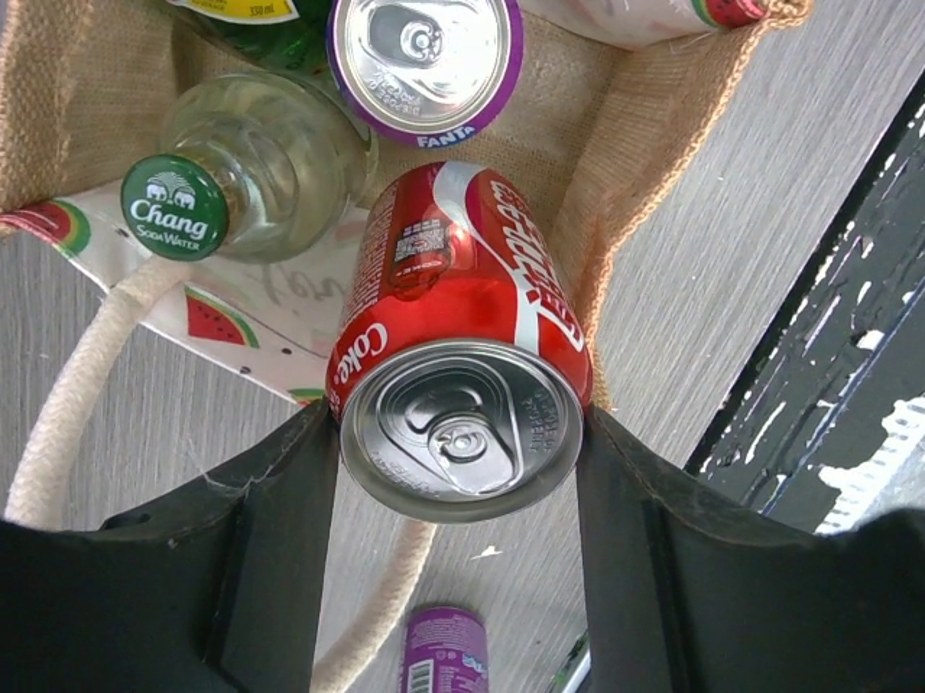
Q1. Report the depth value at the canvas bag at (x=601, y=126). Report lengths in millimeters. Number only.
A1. 242

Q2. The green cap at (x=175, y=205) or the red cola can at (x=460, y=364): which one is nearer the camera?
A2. red cola can

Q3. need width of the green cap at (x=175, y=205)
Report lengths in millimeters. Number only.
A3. 26

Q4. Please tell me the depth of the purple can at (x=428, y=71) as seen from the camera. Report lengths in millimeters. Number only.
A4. 175

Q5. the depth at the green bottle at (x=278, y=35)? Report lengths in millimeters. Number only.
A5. 192

